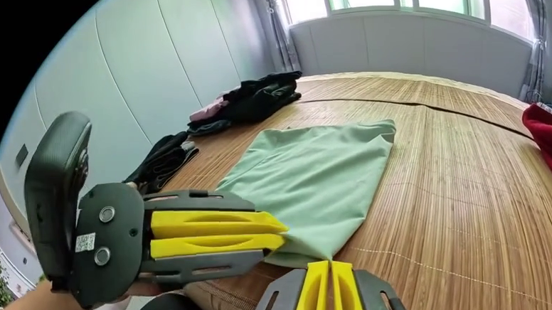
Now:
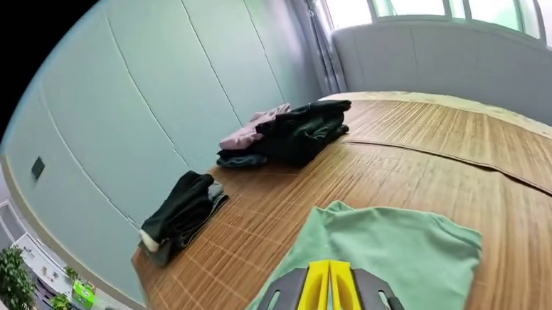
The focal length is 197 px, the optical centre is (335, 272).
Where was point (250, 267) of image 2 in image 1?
[218, 176]
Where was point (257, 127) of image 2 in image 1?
[224, 96]
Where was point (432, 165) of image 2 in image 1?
[367, 106]
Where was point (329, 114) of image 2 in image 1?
[284, 81]
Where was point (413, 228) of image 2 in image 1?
[344, 129]
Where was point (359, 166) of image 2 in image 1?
[308, 112]
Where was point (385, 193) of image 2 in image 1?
[326, 121]
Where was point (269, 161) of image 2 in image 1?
[233, 123]
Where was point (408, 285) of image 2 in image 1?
[339, 152]
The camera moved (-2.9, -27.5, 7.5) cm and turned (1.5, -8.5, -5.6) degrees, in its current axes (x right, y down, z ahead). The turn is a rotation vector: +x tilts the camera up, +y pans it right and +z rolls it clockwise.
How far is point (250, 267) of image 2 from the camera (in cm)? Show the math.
In image 1: (218, 176)
Lens distortion: too large to triangulate
Depth by eye: about 44.1 cm
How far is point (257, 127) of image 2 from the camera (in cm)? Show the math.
In image 1: (224, 96)
Lens distortion: too large to triangulate
Depth by eye: about 61.8 cm
